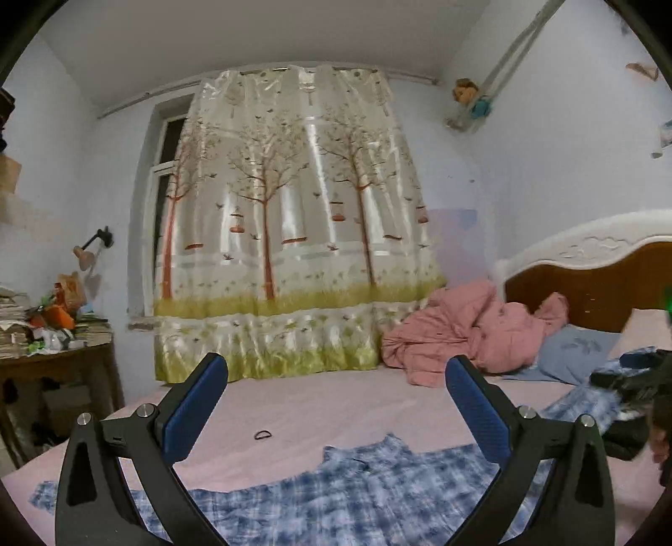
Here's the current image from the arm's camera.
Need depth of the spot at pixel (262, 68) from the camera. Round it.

Around 1.37 m

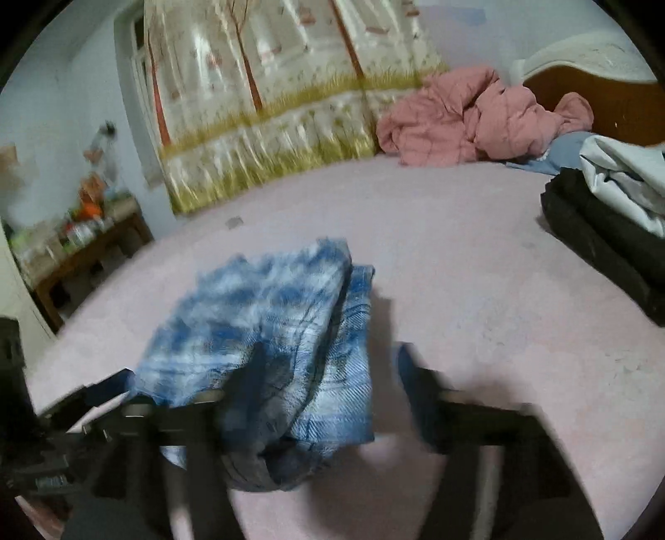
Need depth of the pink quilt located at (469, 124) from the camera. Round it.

Around 0.64 m

